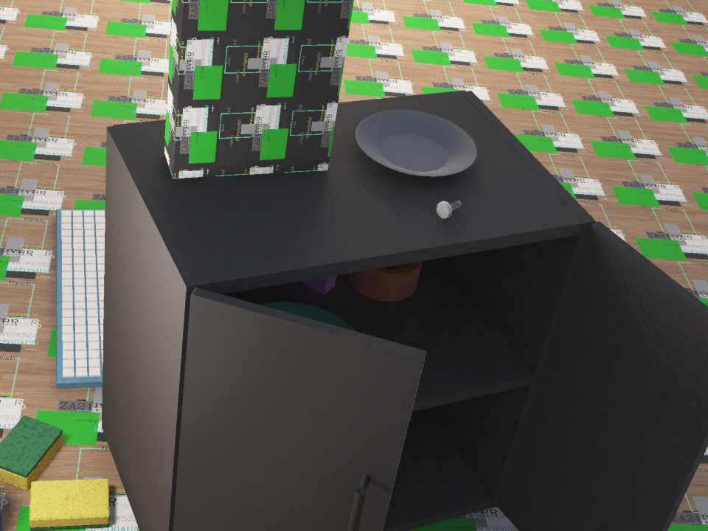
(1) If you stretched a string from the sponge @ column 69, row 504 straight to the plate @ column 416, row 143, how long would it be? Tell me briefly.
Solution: Roughly 65 centimeters in a straight line.
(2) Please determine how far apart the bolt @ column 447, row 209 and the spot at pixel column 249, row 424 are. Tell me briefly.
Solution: roughly 32 centimeters
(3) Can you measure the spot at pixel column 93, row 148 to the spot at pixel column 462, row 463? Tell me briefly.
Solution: approx 98 centimeters
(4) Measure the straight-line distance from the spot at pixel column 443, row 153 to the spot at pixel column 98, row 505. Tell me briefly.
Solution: Straight line: 64 centimeters.
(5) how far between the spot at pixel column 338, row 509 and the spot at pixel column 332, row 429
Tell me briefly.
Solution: My estimate is 12 centimeters.
